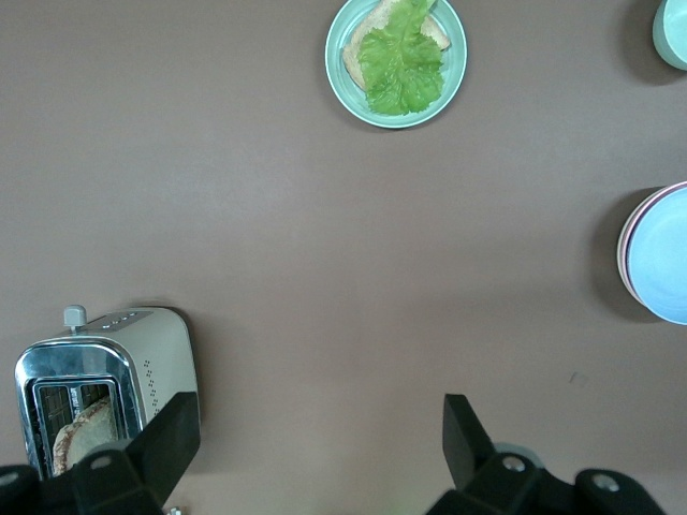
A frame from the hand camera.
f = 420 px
The real-world distance between point (69,182) and point (159,442) is approximately 666 mm.
Of point (159,442) and point (472,293), the one sitting further away is point (472,293).
The scene depth at point (69,182) is 641 mm.
The range from the camera to point (352,376) is 664 mm.
